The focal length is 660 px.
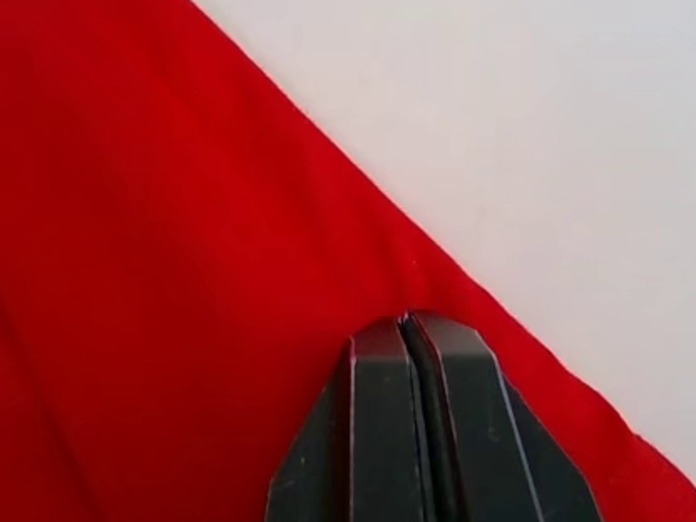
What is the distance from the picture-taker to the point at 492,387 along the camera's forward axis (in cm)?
6.7

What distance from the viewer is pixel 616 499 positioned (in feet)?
0.297

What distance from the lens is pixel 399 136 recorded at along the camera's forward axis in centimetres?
12.1

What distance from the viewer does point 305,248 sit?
0.352 feet

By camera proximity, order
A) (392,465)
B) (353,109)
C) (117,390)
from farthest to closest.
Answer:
(353,109) → (117,390) → (392,465)

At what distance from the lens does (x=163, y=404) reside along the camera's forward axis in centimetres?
9.1

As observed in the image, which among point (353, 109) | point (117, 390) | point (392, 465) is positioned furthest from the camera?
point (353, 109)

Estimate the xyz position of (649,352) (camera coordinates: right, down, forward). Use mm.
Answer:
(49, 15, 104)

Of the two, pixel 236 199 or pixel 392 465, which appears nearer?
pixel 392 465

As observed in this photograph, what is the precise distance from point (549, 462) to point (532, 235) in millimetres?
59

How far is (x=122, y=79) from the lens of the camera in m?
0.117

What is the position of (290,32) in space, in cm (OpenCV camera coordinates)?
(-1.1, -4.5, 13.4)

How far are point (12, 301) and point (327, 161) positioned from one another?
0.179 ft

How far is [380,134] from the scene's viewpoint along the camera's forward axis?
0.120m

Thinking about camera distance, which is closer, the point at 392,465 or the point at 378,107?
the point at 392,465

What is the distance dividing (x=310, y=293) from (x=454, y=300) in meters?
0.023

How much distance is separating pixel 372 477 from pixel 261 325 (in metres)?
0.046

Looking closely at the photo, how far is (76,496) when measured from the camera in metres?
0.084

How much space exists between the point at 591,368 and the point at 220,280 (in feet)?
0.194

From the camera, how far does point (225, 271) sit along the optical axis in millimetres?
102

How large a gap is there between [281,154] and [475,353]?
2.29 inches

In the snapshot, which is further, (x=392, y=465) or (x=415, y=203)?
(x=415, y=203)

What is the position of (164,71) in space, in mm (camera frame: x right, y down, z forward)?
(-33, -34, 121)
